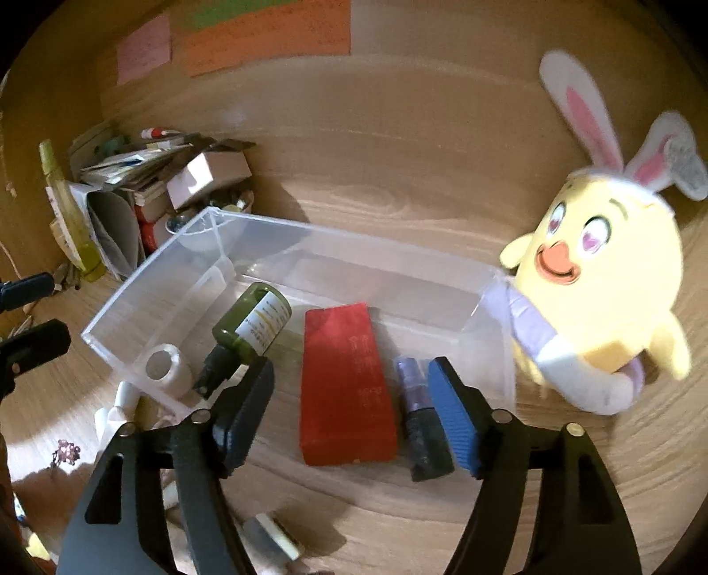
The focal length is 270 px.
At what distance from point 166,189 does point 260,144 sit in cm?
12.2

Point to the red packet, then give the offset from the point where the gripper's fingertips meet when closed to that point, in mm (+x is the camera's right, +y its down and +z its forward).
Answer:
(348,385), offset (-2, 23, 43)

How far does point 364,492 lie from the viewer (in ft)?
0.454

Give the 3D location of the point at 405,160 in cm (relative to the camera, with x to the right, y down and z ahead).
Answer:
(5.4, -12.7, 23.6)

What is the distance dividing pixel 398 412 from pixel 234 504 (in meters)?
0.129

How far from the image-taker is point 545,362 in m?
0.126

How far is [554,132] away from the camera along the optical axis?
15.9 centimetres

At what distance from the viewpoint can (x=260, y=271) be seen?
0.839 feet

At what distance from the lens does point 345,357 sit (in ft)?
0.634

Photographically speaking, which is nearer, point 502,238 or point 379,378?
point 379,378

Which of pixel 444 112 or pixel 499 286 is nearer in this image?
pixel 499 286

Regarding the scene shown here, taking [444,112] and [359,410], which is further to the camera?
[444,112]

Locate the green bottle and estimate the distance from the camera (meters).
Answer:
(252, 325), 0.180 meters

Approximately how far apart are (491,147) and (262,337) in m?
0.250

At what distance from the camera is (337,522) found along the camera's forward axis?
124 millimetres

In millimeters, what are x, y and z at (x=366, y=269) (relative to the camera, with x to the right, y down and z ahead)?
(13, -19, 214)

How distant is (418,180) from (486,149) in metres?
0.075

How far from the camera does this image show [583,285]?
4.79 inches

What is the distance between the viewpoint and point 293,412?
17.7 centimetres
